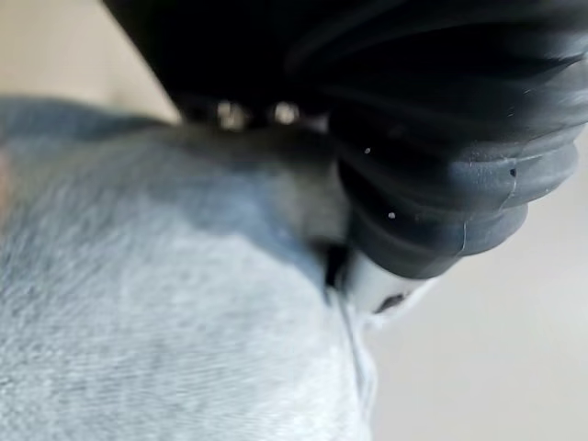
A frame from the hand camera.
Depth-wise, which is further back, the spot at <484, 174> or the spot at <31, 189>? Looks like the spot at <31, 189>.
